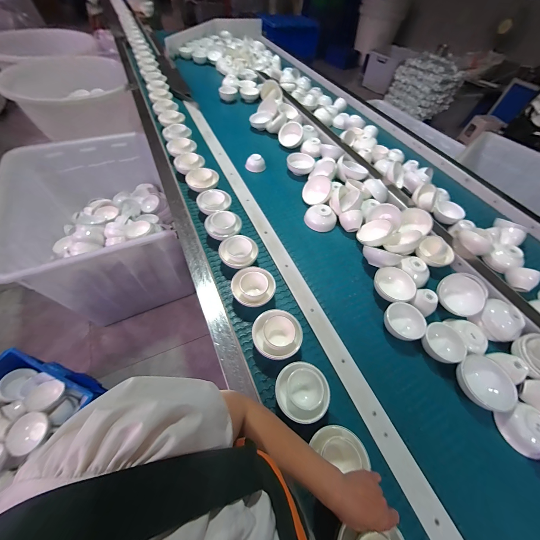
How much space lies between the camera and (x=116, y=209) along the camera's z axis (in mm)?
1220

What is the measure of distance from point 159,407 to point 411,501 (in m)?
0.570

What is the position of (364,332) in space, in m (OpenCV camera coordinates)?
(0.256, 0.170, 0.626)

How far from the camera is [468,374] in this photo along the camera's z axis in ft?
1.817

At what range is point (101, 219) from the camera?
110.0 centimetres

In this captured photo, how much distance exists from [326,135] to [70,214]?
5.258 feet

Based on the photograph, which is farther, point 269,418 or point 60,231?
point 60,231

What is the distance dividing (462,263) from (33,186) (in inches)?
79.01

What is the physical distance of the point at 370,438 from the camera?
1.626 ft

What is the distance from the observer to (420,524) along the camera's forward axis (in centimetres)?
42.3

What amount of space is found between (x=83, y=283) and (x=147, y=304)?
413 millimetres

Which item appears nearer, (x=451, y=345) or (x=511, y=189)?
(x=451, y=345)

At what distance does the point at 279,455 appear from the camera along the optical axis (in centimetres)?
34.1

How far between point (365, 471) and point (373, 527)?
0.244 ft

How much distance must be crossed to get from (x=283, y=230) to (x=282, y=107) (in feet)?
2.655

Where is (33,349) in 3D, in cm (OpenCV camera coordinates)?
(-131.7, 44.0, 128.6)

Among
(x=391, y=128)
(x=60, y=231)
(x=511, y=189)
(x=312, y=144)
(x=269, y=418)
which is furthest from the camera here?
(x=511, y=189)

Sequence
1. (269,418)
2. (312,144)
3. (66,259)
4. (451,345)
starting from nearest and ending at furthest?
1. (269,418)
2. (451,345)
3. (66,259)
4. (312,144)

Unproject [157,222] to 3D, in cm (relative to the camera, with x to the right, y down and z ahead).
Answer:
(-58.2, -24.7, 120.1)

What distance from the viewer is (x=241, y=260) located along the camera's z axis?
0.686 meters

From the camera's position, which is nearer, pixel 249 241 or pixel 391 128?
pixel 249 241

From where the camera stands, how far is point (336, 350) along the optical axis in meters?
0.595

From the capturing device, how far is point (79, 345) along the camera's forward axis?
4.332 ft
